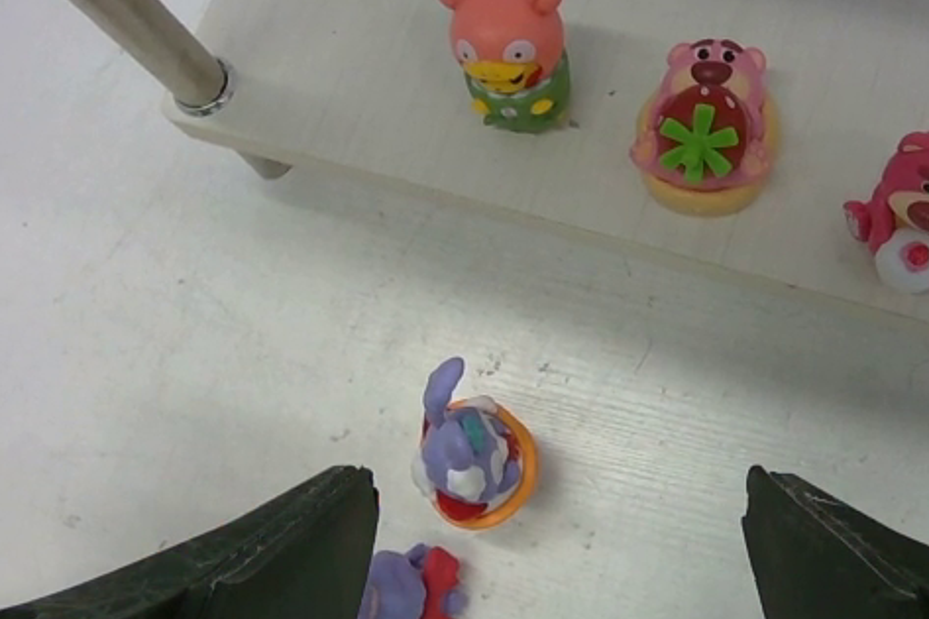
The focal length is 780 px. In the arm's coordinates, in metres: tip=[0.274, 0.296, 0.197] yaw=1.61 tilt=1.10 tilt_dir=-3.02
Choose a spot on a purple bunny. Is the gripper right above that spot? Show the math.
Purple bunny: pixel (468, 470)
Spot straight below the gripper: (628, 493)
Gap right in the picture ≈ -0.052 m
Gap up in the picture ≈ 0.005 m
Picture right, in the arm's axes = (cos(yaw), sin(yaw)) = (cos(1.61), sin(1.61)) = (-0.039, 0.999)
Picture up, in the arm's axes = (-sin(yaw), cos(yaw)) = (-0.999, -0.039)
Move = gap right × picture right + gap up × picture up = -0.052 × (-0.039, 0.999) + 0.005 × (-0.999, -0.039) = (-0.003, -0.052) m
Goal = tip + move = (0.274, 0.296) + (-0.003, -0.052) = (0.271, 0.244) m
Length of the move = √((-0.003)² + (-0.052)²) = 0.052 m
Lined up (within 0.02 m)? 0.052 ≥ 0.02, so no
